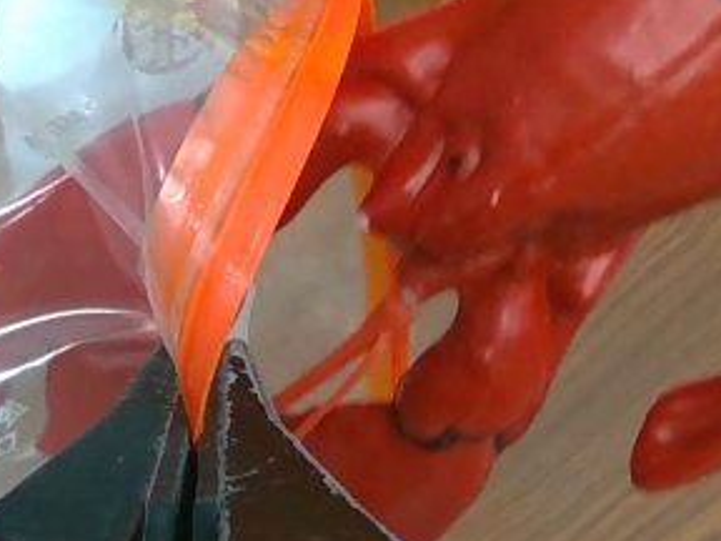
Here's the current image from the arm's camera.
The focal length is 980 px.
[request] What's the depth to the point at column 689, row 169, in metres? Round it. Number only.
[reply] 0.13
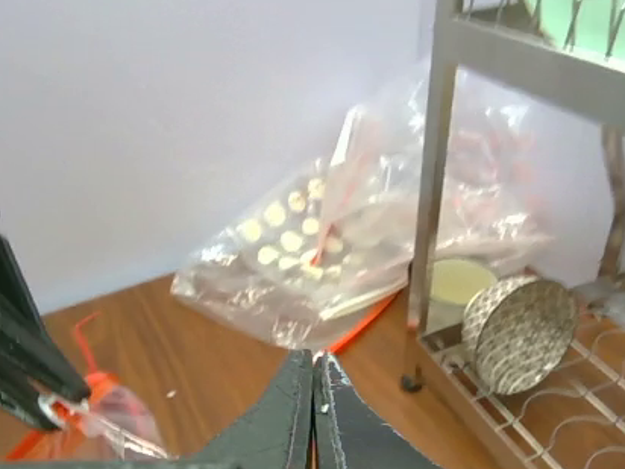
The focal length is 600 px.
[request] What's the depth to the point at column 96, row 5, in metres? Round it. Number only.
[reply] 0.66
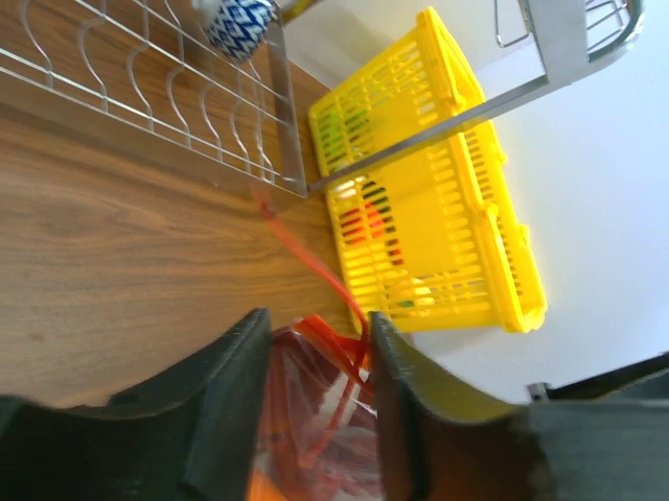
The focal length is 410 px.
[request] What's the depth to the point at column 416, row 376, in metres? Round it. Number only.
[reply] 0.09
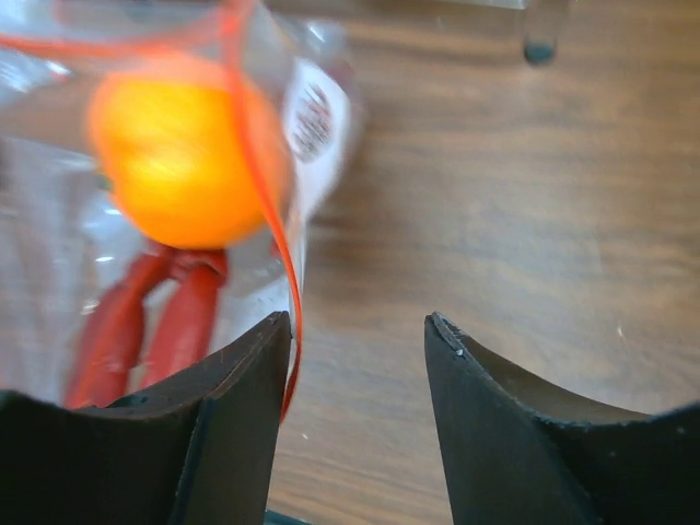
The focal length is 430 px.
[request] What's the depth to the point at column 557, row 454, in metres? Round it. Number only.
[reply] 0.05
